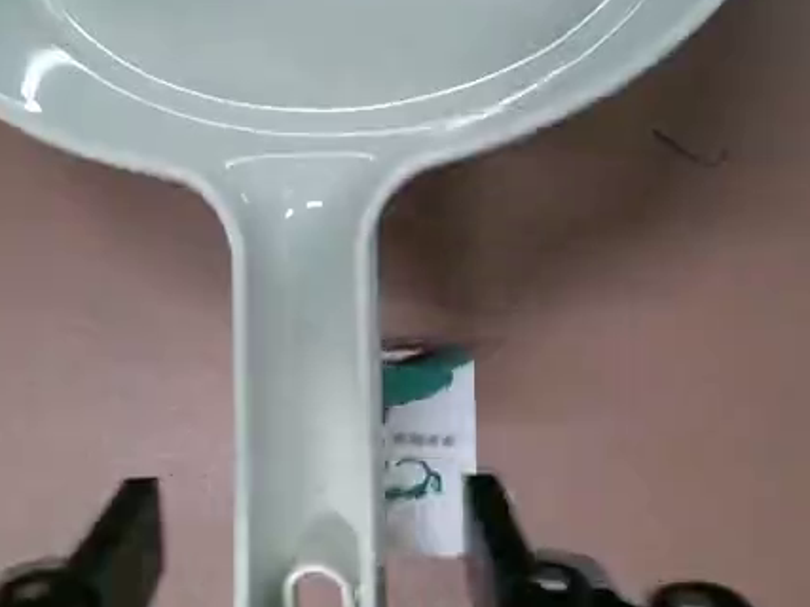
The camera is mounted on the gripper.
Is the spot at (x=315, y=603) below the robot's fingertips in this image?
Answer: yes
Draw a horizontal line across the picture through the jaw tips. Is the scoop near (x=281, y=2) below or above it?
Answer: above
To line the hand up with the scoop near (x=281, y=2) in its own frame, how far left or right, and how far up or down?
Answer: 1.2 cm to the left; 11.7 cm up
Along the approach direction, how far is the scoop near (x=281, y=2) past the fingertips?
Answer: 5.9 cm
